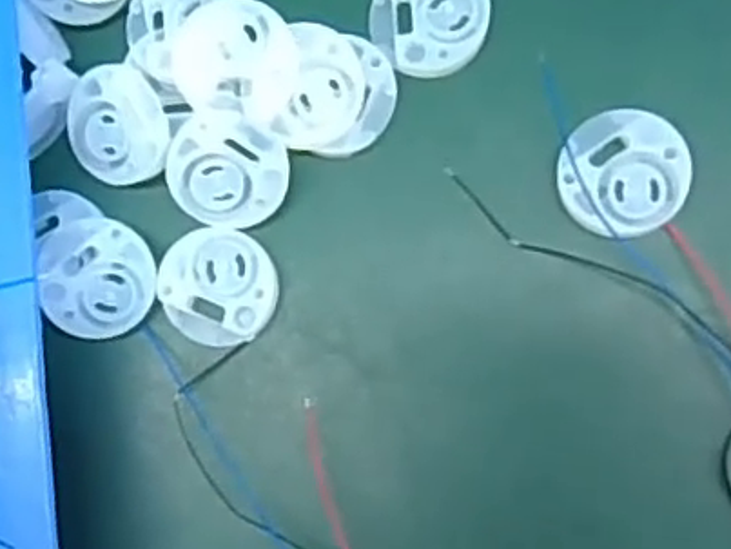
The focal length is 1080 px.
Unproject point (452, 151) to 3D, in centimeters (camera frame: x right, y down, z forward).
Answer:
(1.9, -2.7, 23.7)

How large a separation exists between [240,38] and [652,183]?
91 millimetres

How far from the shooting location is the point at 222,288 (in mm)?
237

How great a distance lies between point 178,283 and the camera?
23.6 centimetres

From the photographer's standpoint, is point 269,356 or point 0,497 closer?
point 0,497

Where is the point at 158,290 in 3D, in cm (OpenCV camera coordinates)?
(-4.6, 0.4, 23.5)

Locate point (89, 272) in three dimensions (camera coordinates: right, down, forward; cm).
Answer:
(-6.1, 0.0, 23.3)

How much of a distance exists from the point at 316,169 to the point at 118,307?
0.175ft

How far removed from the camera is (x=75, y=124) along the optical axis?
23.9 centimetres

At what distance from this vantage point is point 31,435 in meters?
0.21

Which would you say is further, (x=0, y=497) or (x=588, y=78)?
(x=588, y=78)

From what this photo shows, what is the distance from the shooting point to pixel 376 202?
0.24m

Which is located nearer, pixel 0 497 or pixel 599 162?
pixel 0 497

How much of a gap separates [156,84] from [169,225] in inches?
1.21

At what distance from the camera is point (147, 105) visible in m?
0.23

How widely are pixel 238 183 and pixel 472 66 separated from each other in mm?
57

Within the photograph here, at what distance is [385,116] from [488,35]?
2.9 centimetres

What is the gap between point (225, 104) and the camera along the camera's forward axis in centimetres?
22.9

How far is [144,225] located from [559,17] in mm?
102

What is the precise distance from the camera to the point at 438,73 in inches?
9.29

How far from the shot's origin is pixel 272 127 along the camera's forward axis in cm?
23.1
